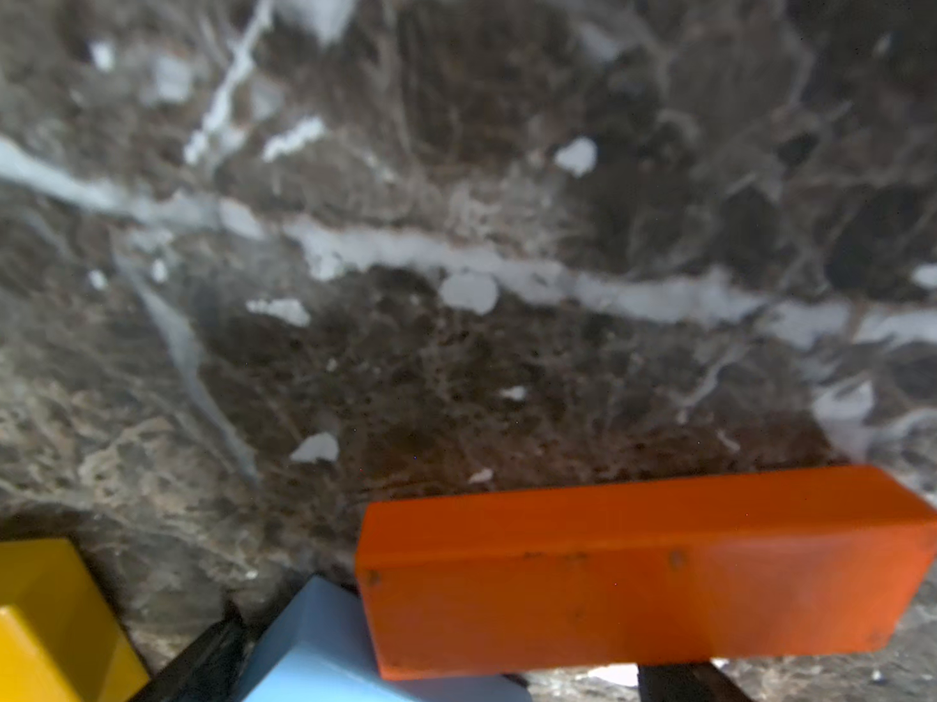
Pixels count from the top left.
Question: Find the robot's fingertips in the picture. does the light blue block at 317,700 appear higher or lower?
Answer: Lower

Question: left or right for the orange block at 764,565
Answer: Right

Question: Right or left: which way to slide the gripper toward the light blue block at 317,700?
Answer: Left

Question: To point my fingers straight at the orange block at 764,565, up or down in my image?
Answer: Up

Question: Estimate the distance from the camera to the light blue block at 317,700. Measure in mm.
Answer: Approximately 81 millimetres

